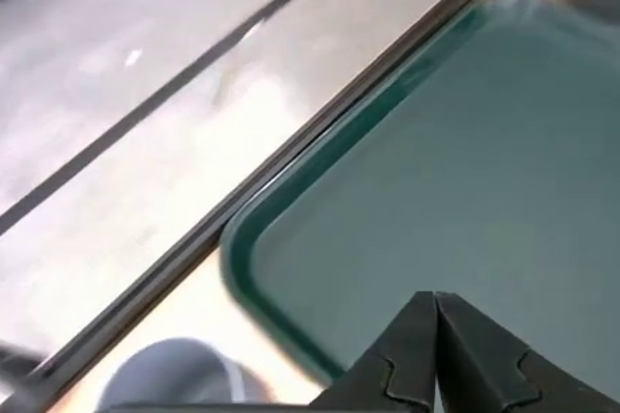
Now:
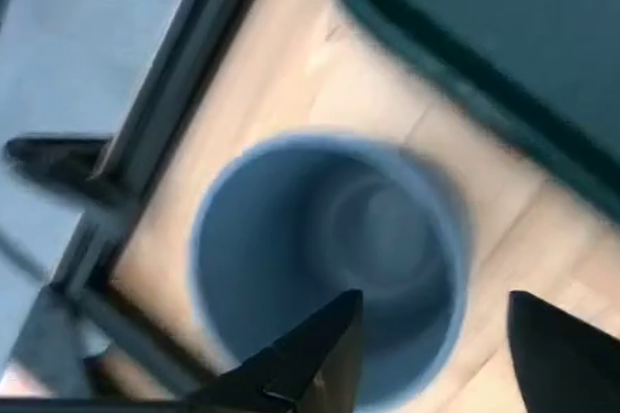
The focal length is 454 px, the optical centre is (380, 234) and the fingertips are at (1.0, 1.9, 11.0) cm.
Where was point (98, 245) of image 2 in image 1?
out of view
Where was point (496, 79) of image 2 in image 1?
[291, 327]
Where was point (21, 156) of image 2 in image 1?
out of view
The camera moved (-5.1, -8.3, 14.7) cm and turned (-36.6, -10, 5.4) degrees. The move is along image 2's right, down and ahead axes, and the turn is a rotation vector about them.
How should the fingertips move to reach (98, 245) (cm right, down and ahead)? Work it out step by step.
In image 1: out of view, so can't triangulate
Depth by eye ≈ 24.6 cm
Right of the camera = (x - centre x) × depth / focal length = (98 - 380) × 24.6 / 454 = -15.3 cm
Down from the camera = (y - centre y) × depth / focal length = (245 - 234) × 24.6 / 454 = 0.6 cm
From the fingertips = (right, down, depth) - fingertips = (-15.3, 0.6, 24.6) - (1.0, 1.9, 11.0) = (-16.3, -1.3, 13.6) cm
Between the fingers? no
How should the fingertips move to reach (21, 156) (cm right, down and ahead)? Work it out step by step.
In image 1: out of view, so can't triangulate
Depth by eye ≈ 23.0 cm
Right of the camera ≈ -18.5 cm
Down from the camera ≈ -4.0 cm
From the fingertips = (right, down, depth) - fingertips = (-18.5, -4.0, 23.0) - (1.0, 1.9, 11.0) = (-19.5, -5.9, 12.0) cm
Between the fingers? no
